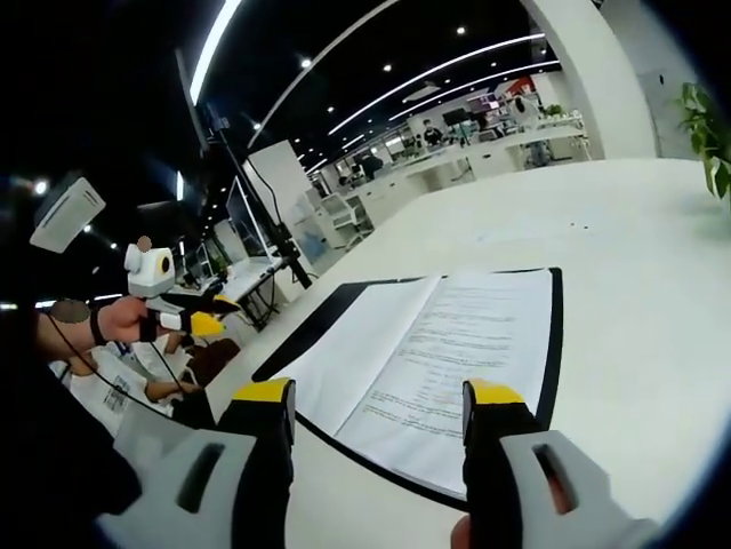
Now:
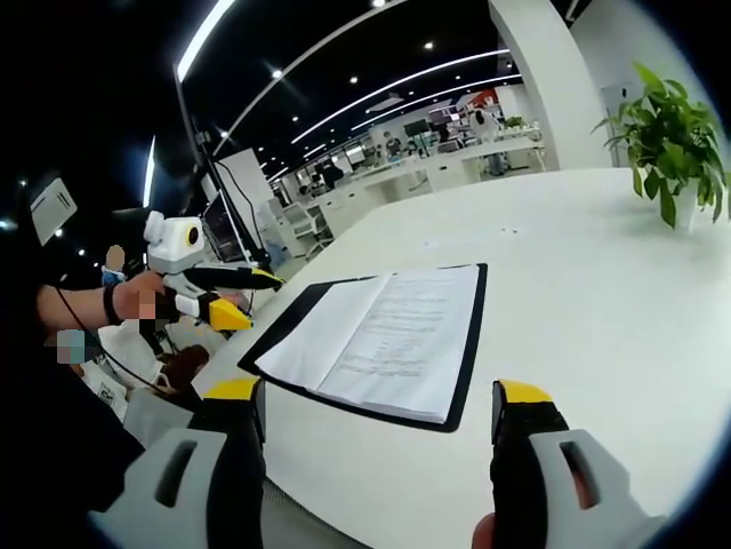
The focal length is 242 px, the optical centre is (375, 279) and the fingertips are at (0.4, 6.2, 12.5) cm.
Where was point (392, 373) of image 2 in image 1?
[437, 430]
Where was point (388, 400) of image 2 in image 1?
[429, 473]
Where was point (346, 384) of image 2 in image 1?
[373, 437]
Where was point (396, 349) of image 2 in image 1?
[446, 391]
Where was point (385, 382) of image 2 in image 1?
[426, 443]
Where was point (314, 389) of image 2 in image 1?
[331, 434]
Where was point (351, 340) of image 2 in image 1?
[384, 369]
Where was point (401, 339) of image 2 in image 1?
[453, 375]
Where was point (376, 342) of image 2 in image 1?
[418, 377]
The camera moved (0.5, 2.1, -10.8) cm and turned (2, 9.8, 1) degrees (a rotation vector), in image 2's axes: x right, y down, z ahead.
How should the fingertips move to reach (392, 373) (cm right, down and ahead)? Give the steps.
Same point in image 1: (437, 430)
Lens distortion: too large to triangulate
Depth by eye ≈ 29.1 cm
Right of the camera ≈ 2.2 cm
Down from the camera ≈ 11.9 cm
Offset = (right, down, depth) - fingertips = (2.2, 11.9, 29.1) - (0.4, 6.2, 12.5) = (1.8, 5.7, 16.6) cm
Between the fingers? no
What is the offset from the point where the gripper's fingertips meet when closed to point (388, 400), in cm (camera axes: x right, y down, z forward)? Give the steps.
Same point in image 1: (429, 473)
Lens distortion: too large to triangulate
Depth by eye ≈ 25.3 cm
Right of the camera ≈ 1.6 cm
Down from the camera ≈ 13.9 cm
Offset = (right, down, depth) - fingertips = (1.6, 13.9, 25.3) - (0.4, 6.2, 12.5) = (1.2, 7.7, 12.8) cm
Between the fingers? no
